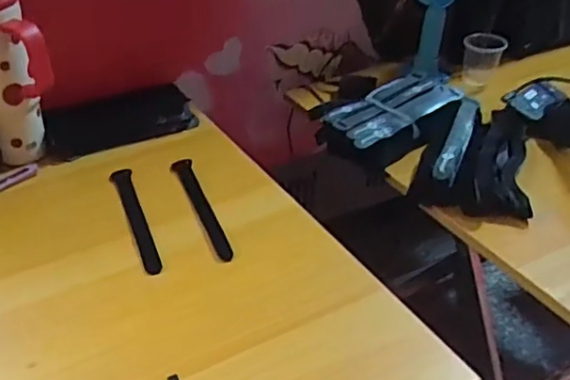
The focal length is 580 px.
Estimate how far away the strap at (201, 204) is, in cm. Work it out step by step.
Endpoints: (178, 160), (229, 261)
True size ≈ 13.2 cm
Apparent size = √((229 − 178)² + (261 − 160)²) = 113 px
Distance = focal length × true size ÷ apparent size = 580 × 13.2 ÷ 113 = 67.8 cm
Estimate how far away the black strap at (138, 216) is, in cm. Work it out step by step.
Endpoints: (118, 170), (154, 275)
True size ≈ 12.7 cm
Apparent size = √((154 − 118)² + (275 − 170)²) = 111 px
Distance = focal length × true size ÷ apparent size = 580 × 12.7 ÷ 111 = 66.4 cm
